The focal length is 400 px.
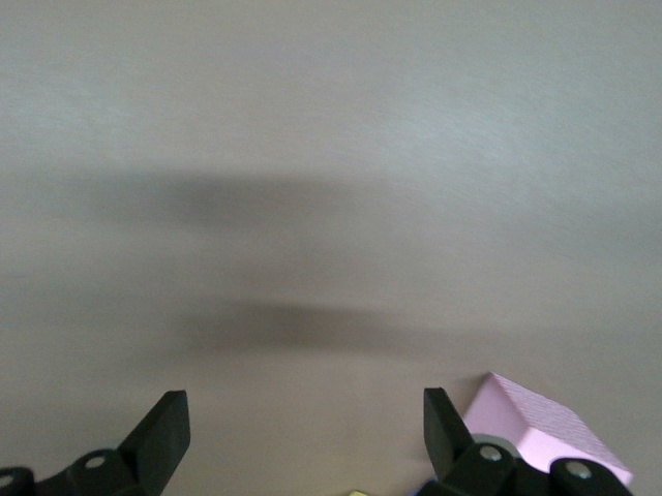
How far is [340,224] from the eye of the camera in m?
0.242

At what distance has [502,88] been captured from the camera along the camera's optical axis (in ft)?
0.727

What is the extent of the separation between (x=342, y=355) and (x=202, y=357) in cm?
9.3

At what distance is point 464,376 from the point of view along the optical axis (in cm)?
25.8

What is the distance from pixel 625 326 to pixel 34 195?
37.7 cm

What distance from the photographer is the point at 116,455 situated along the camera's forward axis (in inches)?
4.19

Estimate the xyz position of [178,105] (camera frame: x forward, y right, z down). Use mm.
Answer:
(232, -91, -84)

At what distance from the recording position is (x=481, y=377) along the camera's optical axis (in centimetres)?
25.8

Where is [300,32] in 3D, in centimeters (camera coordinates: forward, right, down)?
(22.1, -1.8, -12.1)

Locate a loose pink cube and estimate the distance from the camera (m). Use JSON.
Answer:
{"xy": [543, 430], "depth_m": 0.207}

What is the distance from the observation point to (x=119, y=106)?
23.4cm

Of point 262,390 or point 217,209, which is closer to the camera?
point 217,209

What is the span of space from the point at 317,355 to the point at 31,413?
0.679 ft

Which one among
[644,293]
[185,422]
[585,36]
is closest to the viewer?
[185,422]

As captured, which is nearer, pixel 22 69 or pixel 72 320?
pixel 22 69

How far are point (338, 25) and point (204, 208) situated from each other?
0.130 m

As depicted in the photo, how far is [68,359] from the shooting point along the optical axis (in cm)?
26.8

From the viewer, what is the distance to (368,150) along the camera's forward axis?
0.762 ft
